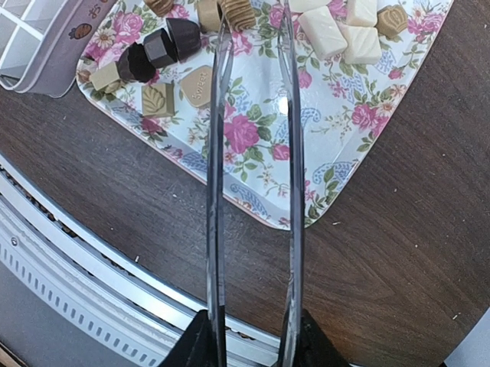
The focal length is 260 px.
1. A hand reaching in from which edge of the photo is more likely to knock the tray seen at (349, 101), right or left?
right
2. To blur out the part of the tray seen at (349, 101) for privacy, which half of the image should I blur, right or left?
right
